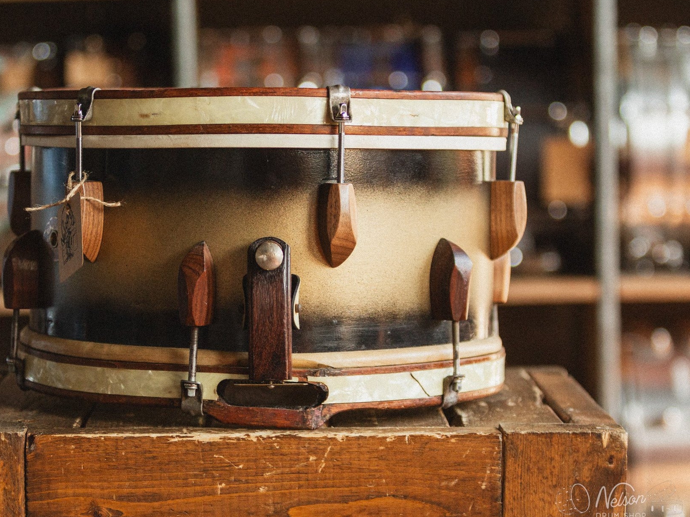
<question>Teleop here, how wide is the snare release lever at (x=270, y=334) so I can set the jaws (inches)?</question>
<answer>Looks like 1.2 inches.</answer>
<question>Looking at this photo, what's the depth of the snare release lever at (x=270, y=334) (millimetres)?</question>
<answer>924 millimetres.</answer>
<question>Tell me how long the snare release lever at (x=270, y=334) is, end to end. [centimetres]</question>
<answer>Around 12.7 centimetres long.</answer>
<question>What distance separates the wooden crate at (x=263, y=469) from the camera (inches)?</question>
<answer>I'd say 36.6 inches.</answer>
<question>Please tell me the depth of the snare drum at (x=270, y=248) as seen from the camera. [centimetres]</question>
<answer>91.8 centimetres, roughly.</answer>
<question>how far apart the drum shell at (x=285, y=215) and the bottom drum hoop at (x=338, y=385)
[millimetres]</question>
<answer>Approximately 136 millimetres.</answer>
